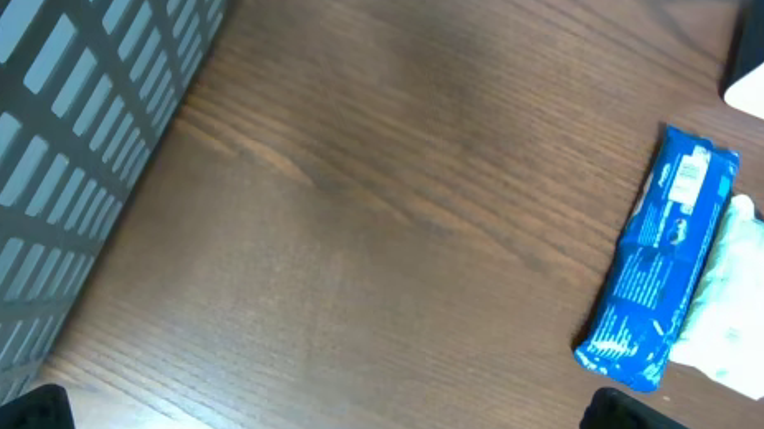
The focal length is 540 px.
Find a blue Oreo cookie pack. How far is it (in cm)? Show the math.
Position in the image: (667, 236)
Edges: (612, 378), (707, 141)
Size in pixels = √((707 - 612)² + (378 - 141)²) = 255 px
Physical size ≈ 18.5 cm
Depth = focal length · physical size / size in pixels = 540 · 18.5 / 255 = 39.2 cm
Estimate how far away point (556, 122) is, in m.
0.41
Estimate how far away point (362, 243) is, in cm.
38.2
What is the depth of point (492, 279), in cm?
38.5
